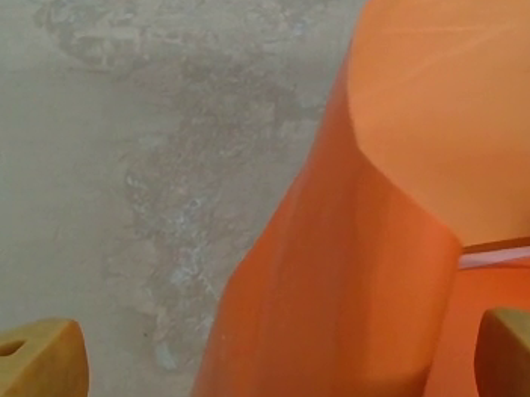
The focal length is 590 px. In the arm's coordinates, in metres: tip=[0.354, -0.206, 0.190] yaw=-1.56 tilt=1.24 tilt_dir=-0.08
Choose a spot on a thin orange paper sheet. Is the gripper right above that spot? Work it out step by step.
Thin orange paper sheet: at (497, 116)
Going straight down, the gripper lands at: (276, 339)
Offset right in the picture ≈ 0.054 m
Offset up in the picture ≈ 0.059 m
Picture right, in the arm's axes = (cos(yaw), sin(yaw)) = (cos(-1.56), sin(-1.56)) = (0.011, -1.000)
Picture up, in the arm's axes = (-sin(yaw), cos(yaw)) = (1.000, 0.011)
Move = offset right × picture right + offset up × picture up = 0.054 × (0.011, -1.000) + 0.059 × (1.000, 0.011) = (0.060, -0.053) m
Target = tip + move = (0.354, -0.206) + (0.060, -0.053) = (0.414, -0.259) m
Distance to move = √(0.060² + (-0.053)²) = 0.080 m
Lined up (within 0.02 m)? 0.080 ≥ 0.02, so no
